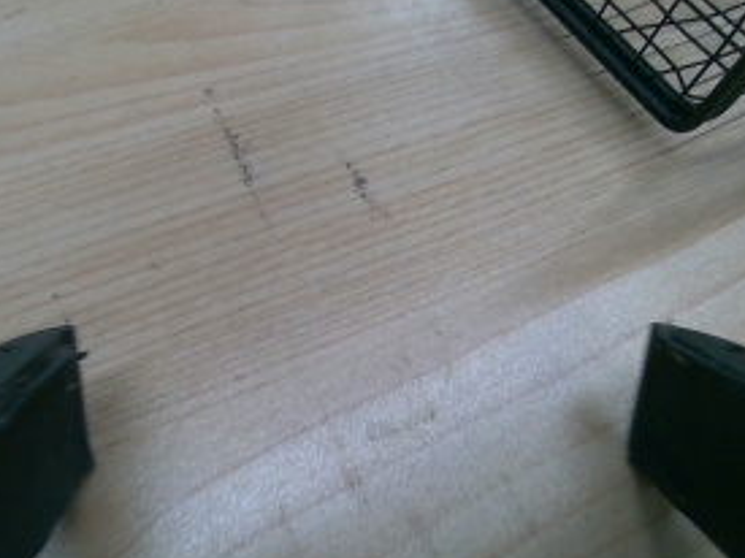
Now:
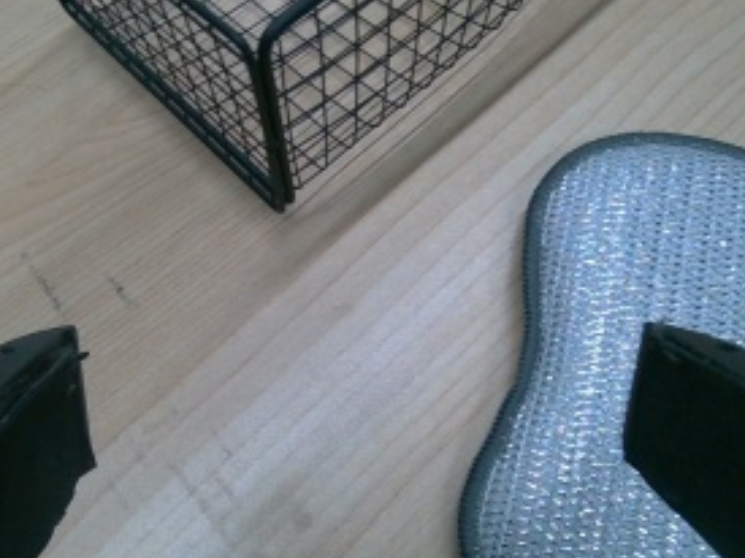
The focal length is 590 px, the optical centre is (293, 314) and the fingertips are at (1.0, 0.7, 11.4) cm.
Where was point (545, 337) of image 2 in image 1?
out of view
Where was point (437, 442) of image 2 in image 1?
out of view
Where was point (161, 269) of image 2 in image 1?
[436, 171]
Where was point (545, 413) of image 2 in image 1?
out of view
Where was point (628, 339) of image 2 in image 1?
out of view
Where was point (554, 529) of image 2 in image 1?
out of view
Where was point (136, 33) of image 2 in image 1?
out of view
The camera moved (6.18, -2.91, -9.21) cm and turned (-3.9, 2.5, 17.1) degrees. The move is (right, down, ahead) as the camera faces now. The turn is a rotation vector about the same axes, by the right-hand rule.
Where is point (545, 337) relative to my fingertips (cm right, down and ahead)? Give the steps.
Match in image 1: out of view, so can't triangulate
Estimated depth ≈ 17.9 cm
Right of the camera = (x - centre x) * depth / focal length = (545 - 293) * 17.9 / 590 = 7.6 cm
Down from the camera = (y - centre y) * depth / focal length = (337 - 314) * 17.9 / 590 = 0.7 cm
Offset = (right, down, depth) - fingertips = (7.6, 0.7, 17.9) - (1.0, 0.7, 11.4) = (6.6, 0.0, 6.5) cm
Between the fingers? no
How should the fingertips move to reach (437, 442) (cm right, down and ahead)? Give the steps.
Match in image 1: out of view, so can't triangulate
Estimated depth ≈ 18.3 cm
Right of the camera = (x - centre x) * depth / focal length = (437 - 293) * 18.3 / 590 = 4.5 cm
Down from the camera = (y - centre y) * depth / focal length = (442 - 314) * 18.3 / 590 = 4.0 cm
Offset = (right, down, depth) - fingertips = (4.5, 4.0, 18.3) - (1.0, 0.7, 11.4) = (3.5, 3.3, 6.9) cm
Between the fingers? no
